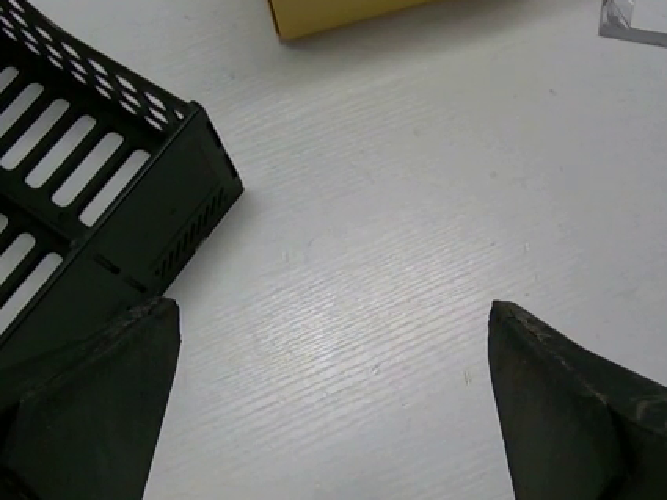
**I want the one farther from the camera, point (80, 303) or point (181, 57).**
point (181, 57)

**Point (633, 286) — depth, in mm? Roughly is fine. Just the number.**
339

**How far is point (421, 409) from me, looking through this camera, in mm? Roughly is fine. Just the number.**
328

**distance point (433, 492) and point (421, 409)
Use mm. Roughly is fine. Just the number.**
42

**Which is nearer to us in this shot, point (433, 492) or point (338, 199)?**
point (433, 492)

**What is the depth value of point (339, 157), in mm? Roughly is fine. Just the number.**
380

